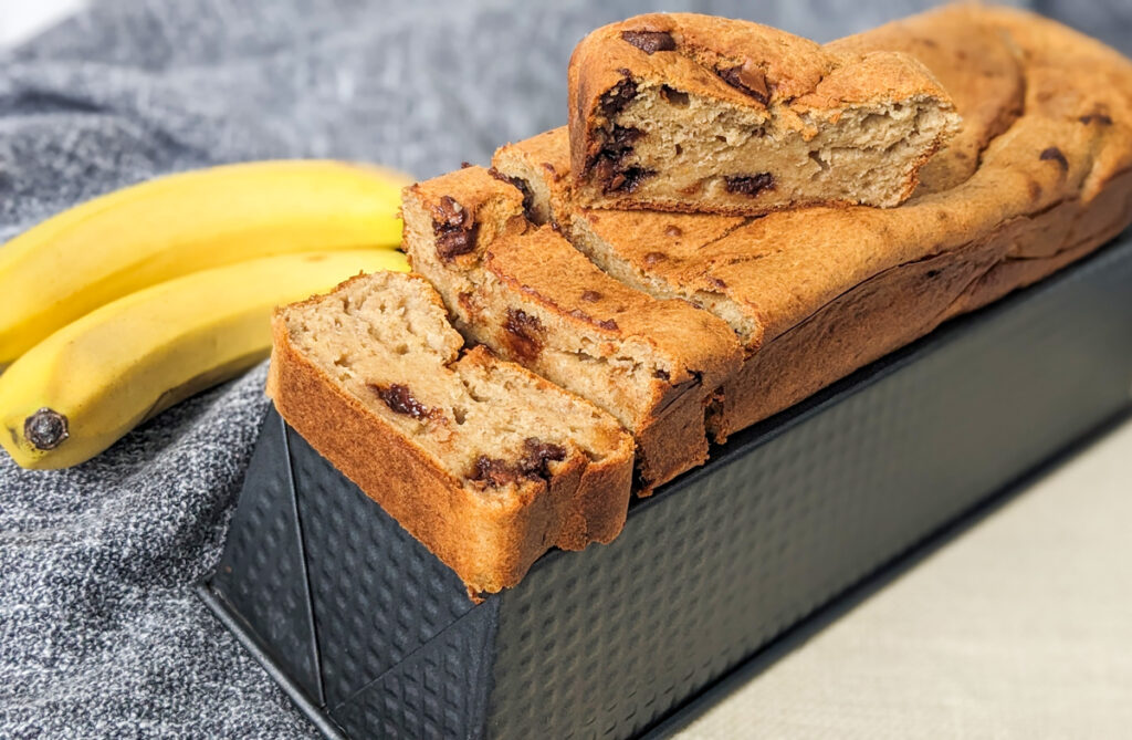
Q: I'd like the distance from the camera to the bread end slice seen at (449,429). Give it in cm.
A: 39 cm
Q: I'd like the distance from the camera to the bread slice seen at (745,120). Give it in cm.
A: 42 cm
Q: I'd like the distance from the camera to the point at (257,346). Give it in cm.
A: 51 cm
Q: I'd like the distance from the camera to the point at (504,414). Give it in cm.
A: 39 cm
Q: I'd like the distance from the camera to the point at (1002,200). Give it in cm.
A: 46 cm
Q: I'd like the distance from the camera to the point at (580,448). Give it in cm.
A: 38 cm
